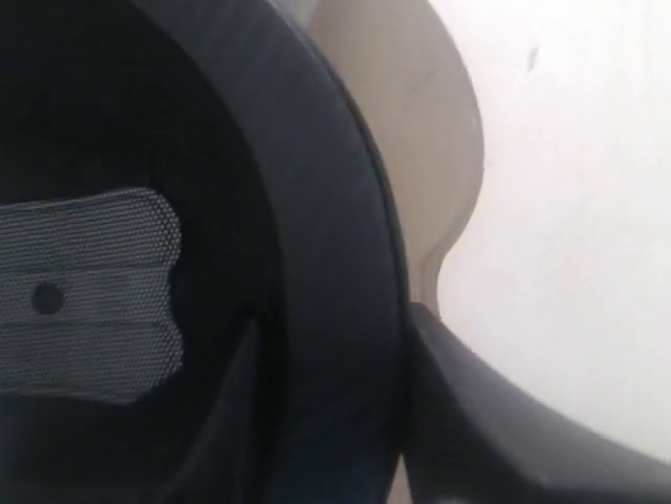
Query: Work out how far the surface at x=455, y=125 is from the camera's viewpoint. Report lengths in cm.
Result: 21.3 centimetres
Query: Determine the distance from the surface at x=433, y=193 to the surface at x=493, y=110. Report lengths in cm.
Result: 4.1 centimetres
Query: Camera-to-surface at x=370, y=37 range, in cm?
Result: 22.0 centimetres
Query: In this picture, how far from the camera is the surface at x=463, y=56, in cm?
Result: 21.5 centimetres
